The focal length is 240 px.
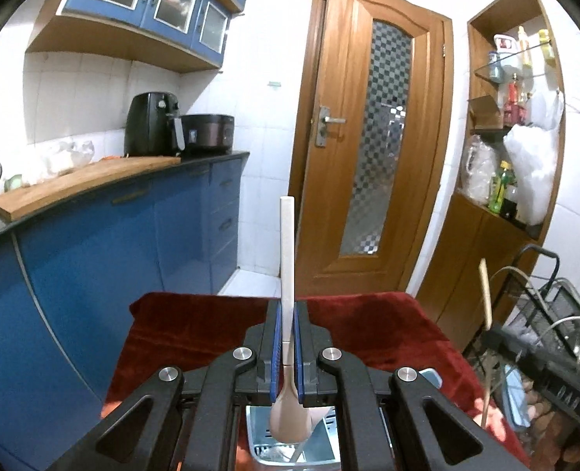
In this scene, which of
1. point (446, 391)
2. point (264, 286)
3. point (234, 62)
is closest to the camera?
point (446, 391)

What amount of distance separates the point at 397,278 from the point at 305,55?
145.6cm

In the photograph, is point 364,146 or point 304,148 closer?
point 364,146

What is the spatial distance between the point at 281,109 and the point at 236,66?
0.406 meters

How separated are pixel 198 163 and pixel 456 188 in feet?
4.101

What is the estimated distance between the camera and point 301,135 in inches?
48.24

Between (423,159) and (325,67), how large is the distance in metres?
0.716

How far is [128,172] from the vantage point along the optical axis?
1.686ft

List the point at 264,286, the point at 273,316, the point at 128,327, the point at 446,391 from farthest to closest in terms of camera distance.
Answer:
the point at 264,286 > the point at 128,327 > the point at 446,391 > the point at 273,316

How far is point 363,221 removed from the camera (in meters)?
1.216

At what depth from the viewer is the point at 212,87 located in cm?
121.0

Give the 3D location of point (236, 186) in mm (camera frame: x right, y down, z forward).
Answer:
(-309, -283, 1345)

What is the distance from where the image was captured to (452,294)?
92.0cm

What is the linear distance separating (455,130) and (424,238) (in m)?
0.693

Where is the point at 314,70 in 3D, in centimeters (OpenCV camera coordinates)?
(13.0, -88.0, 105.5)

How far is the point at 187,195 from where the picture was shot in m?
0.864

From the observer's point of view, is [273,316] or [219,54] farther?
[219,54]

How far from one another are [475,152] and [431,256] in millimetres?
671

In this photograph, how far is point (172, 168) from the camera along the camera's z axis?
28.52 inches

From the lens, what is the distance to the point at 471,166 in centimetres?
90.1

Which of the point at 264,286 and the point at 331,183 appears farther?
the point at 264,286

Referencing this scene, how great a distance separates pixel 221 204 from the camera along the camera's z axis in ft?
3.913

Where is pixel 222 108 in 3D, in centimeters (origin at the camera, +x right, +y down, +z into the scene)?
(-40.0, -76.4, 125.4)
